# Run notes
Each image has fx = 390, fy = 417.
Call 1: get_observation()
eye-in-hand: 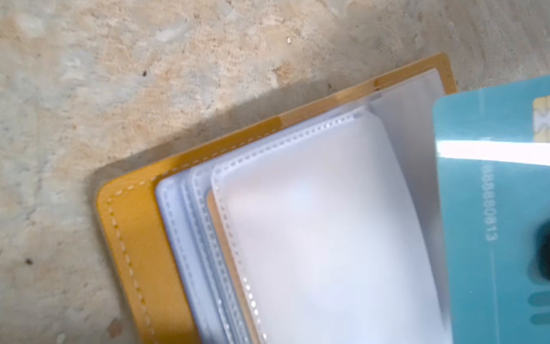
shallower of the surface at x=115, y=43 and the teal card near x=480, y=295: surface at x=115, y=43
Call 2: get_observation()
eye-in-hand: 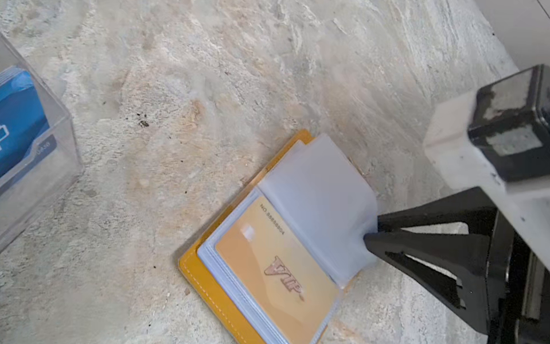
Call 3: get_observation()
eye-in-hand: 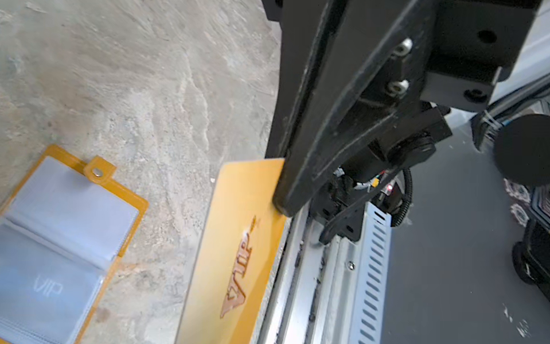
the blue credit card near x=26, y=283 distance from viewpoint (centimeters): 27.3
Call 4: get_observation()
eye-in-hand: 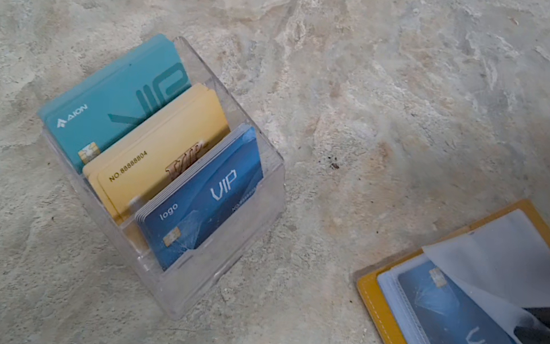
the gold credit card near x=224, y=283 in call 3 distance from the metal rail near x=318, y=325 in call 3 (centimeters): 32.0
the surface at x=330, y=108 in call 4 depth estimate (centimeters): 32.7
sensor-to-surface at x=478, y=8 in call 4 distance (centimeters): 42.1
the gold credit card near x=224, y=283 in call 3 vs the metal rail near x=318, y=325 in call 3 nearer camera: gold credit card
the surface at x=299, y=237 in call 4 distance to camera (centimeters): 27.6
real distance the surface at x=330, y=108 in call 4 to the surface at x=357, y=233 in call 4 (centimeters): 9.8
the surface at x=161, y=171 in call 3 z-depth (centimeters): 38.8
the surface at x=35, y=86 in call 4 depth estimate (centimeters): 27.0
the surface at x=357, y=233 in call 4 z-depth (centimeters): 28.8
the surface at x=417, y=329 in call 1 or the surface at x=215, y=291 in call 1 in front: surface at x=215, y=291 in call 1
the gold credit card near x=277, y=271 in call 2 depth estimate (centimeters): 26.6
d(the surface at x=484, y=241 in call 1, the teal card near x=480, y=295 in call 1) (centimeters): 1.6
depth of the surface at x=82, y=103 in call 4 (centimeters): 19.6
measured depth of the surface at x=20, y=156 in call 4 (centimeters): 24.8
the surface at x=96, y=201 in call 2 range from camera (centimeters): 22.4
